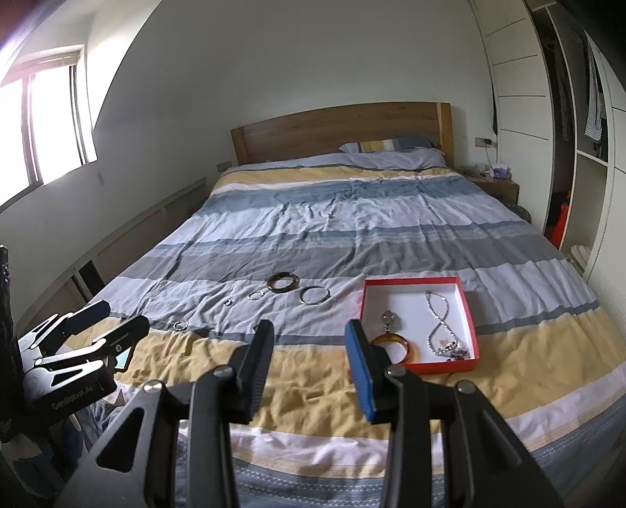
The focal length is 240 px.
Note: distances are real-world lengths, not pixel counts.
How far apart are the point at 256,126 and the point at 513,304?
2093mm

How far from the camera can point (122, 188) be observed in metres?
1.240

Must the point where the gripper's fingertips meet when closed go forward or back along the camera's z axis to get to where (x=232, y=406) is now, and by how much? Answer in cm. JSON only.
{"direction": "back", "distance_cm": 6.7}

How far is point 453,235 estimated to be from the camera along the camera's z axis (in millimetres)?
648

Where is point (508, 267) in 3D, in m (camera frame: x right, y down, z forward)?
(0.505, 0.011, 0.459)

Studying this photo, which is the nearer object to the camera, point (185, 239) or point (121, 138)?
point (185, 239)

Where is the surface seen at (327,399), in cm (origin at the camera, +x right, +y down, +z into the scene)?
(2.6, 20.7, 31.9)

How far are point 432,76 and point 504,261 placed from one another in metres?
1.760

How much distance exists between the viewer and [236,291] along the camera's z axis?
1.956ft

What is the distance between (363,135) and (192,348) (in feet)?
5.981

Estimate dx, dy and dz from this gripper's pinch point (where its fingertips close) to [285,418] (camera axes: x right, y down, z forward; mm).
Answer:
(-38, 196, 173)

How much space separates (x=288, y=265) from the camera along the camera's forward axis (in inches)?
26.15

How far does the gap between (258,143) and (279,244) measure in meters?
1.487

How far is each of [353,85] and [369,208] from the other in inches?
51.67

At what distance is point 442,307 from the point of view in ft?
1.410

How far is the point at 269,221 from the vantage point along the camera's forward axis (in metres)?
0.961

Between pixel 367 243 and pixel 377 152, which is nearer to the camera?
pixel 367 243

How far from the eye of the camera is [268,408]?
319 millimetres

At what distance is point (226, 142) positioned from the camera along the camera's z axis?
193.4 cm

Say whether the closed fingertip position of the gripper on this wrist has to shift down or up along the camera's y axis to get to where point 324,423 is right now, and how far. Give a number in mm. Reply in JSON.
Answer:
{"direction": "down", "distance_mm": 194}

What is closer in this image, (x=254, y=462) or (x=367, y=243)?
(x=254, y=462)

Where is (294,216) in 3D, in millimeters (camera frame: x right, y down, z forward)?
(-63, -190, 977)

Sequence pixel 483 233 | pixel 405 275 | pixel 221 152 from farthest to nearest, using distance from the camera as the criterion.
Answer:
pixel 221 152 → pixel 483 233 → pixel 405 275

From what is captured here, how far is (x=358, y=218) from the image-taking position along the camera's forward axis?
86.8 cm

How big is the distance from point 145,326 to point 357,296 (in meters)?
0.432

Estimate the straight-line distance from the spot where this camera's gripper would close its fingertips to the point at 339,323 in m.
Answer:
0.346

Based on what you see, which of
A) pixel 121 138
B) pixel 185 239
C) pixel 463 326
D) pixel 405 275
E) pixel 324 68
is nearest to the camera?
pixel 463 326
